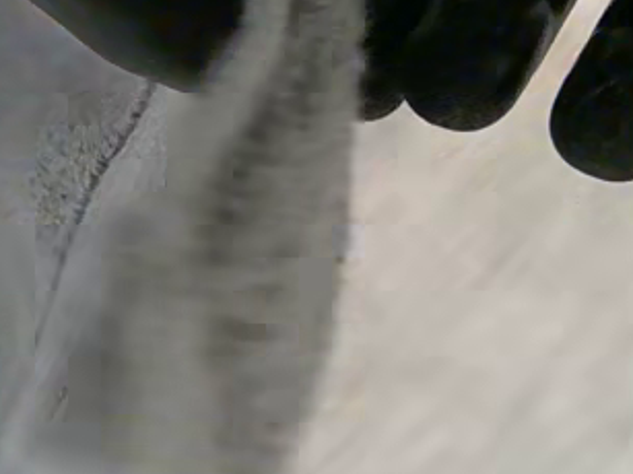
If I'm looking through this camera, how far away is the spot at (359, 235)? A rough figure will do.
56 cm
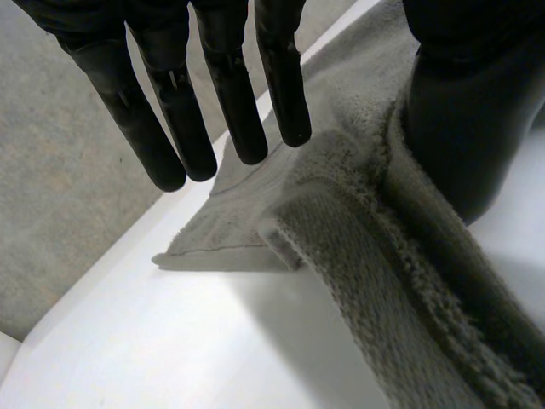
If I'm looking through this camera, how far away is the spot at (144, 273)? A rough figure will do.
43 cm
